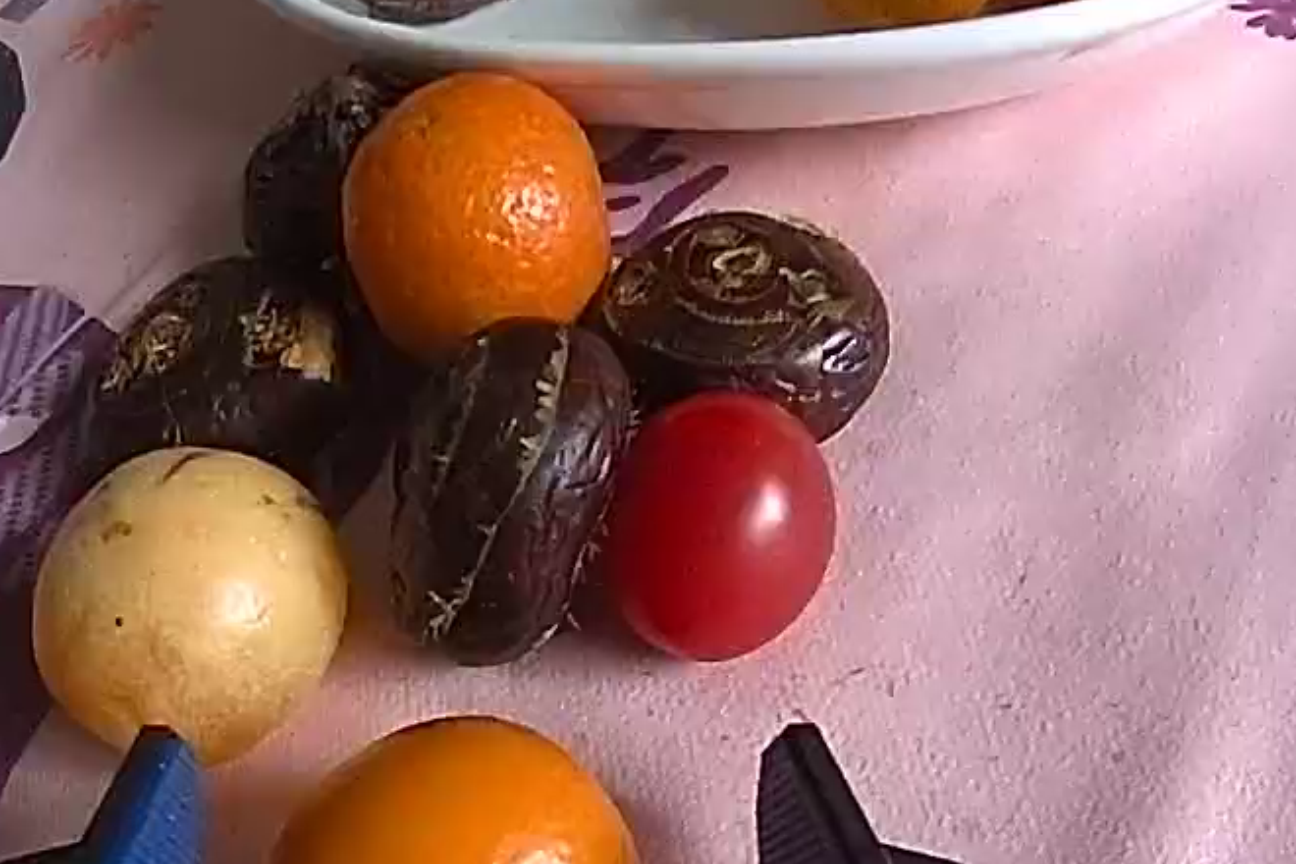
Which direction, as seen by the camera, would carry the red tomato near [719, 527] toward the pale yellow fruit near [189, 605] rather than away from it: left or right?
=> left
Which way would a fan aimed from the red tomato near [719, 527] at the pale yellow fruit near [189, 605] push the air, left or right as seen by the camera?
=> left
